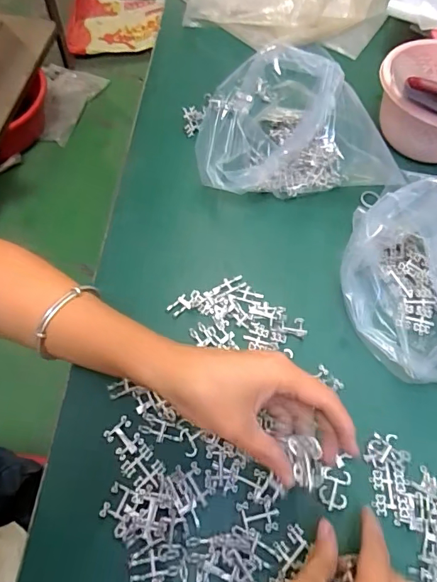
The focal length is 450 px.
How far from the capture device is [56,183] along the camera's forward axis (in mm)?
1424

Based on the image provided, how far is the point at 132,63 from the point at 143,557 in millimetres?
1713

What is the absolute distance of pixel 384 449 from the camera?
14.90 inches

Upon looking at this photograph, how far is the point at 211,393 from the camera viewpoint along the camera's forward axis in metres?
0.297

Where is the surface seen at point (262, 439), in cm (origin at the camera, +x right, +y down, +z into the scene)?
(2.7, 8.8, 30.5)

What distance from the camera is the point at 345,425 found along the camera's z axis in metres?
0.308

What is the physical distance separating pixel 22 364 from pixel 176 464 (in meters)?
0.981

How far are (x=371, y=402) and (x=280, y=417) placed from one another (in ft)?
0.327

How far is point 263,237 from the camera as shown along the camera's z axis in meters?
0.488

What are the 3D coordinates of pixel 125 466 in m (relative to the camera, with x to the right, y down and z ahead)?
(-0.073, 0.127, 0.368)

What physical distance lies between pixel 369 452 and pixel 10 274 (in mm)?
314

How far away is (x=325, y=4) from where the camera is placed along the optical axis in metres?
0.613

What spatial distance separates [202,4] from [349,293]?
1.660ft

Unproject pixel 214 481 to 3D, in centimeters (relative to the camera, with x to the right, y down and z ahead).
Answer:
(-0.5, 13.6, 36.5)

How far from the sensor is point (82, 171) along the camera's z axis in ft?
4.756

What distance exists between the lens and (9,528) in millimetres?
429

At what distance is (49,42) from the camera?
1.430m

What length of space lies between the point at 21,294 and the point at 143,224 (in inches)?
6.95
